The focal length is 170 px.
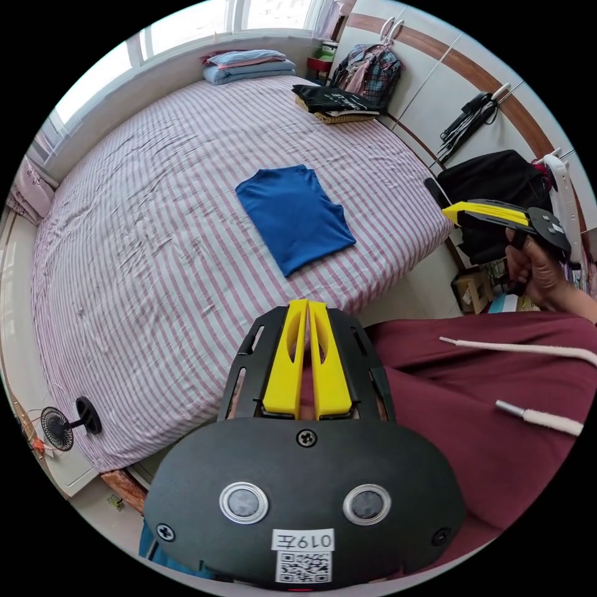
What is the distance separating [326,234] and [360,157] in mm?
470

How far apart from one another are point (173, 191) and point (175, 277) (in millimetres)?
357

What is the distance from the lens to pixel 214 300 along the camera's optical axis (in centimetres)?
47.9

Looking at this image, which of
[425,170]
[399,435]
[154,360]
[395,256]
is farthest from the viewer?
[425,170]

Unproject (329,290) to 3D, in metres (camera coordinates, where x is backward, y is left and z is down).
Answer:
(-0.510, -0.081, -0.038)

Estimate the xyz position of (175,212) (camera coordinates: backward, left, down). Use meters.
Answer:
(-0.471, 0.448, -0.319)

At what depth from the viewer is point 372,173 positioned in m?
0.585

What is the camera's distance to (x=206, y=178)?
1.621 feet

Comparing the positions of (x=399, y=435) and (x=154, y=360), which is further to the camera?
(x=154, y=360)

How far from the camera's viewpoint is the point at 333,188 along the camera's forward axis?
0.560 meters

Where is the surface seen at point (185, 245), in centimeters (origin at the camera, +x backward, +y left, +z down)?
(-47.3, 37.7, -18.5)

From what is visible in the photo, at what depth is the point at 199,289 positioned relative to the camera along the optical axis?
47.4 centimetres

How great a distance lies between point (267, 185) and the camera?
504mm

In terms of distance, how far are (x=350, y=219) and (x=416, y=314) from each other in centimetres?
119.4

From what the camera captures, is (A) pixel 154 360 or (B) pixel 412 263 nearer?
(A) pixel 154 360

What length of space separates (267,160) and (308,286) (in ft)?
1.733

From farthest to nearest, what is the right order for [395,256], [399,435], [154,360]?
[395,256] > [154,360] > [399,435]

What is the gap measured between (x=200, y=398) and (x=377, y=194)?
95.6cm

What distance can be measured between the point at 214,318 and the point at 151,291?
0.250 metres

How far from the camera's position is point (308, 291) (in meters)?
0.505

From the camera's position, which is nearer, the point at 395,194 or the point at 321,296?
the point at 321,296

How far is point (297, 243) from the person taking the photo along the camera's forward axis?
51.2cm

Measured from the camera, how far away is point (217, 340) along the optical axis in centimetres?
46.7
